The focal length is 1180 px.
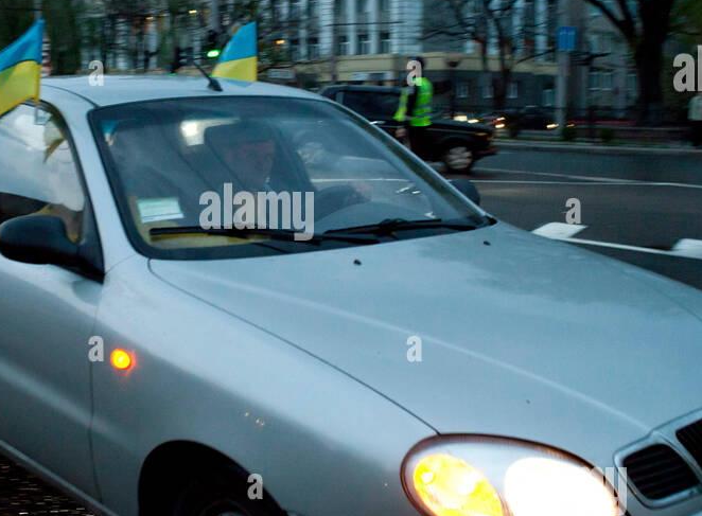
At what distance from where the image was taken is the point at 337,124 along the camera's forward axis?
4402mm

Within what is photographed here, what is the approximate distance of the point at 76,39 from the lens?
58.7 metres

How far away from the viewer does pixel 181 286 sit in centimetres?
308

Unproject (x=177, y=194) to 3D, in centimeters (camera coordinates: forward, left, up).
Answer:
(356, 53, 19)

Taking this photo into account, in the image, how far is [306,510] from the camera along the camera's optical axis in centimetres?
253

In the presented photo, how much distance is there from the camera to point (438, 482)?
2429 mm

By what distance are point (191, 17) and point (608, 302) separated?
47265 millimetres

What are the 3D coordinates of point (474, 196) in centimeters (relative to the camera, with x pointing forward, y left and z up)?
(458, -47, 24)

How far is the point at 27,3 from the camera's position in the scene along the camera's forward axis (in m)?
58.2

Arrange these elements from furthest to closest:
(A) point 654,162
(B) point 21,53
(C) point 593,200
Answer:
(A) point 654,162 > (C) point 593,200 > (B) point 21,53

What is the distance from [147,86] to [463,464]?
219 cm

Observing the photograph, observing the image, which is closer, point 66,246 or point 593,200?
point 66,246

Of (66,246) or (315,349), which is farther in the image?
(66,246)

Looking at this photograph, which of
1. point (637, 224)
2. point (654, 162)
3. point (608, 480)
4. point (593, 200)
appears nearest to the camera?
point (608, 480)

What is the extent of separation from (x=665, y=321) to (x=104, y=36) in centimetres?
5480

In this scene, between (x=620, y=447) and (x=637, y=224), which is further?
(x=637, y=224)

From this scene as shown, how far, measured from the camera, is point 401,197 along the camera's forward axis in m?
4.11

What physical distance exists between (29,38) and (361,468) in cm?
220

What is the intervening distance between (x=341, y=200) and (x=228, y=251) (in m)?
0.63

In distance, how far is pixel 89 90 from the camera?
4.03m

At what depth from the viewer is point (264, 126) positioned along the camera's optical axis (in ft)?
13.3

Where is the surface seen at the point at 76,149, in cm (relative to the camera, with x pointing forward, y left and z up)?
(366, 87, 34)

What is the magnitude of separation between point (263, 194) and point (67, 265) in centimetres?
69
